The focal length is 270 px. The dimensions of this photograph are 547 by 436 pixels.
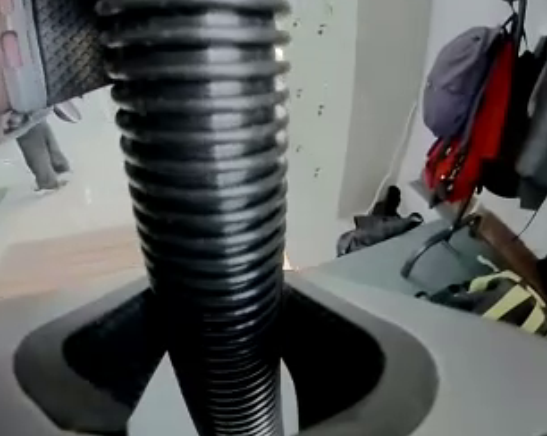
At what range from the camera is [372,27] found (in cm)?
92.7

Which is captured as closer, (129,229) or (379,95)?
(379,95)

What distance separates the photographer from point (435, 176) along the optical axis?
0.931 metres

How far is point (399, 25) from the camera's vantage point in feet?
3.133

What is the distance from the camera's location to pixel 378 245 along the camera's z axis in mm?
1221

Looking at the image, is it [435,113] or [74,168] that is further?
[74,168]

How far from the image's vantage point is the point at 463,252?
115.5 cm

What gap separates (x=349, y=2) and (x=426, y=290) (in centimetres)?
119.2

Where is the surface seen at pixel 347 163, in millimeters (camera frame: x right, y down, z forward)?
(405, -281, 1441)

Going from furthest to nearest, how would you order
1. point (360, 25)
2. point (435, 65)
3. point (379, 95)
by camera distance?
point (379, 95)
point (360, 25)
point (435, 65)

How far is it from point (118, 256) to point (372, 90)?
5.251ft

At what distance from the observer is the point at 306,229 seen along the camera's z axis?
1707mm

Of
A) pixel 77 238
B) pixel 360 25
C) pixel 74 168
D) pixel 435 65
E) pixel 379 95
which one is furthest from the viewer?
pixel 74 168

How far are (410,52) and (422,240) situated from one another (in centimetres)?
86.3

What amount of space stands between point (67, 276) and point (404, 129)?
2.079 m

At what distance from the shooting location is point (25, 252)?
1418 millimetres

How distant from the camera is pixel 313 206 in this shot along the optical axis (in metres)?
1.834

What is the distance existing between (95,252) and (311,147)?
1.511 metres

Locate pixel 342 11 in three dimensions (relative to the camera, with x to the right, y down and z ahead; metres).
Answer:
(0.330, -0.848, 0.929)

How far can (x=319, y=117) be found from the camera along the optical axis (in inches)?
59.27

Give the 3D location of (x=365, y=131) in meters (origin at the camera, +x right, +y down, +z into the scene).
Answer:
(0.480, -0.421, 1.318)

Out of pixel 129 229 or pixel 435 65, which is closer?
pixel 435 65

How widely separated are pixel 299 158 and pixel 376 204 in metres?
0.691
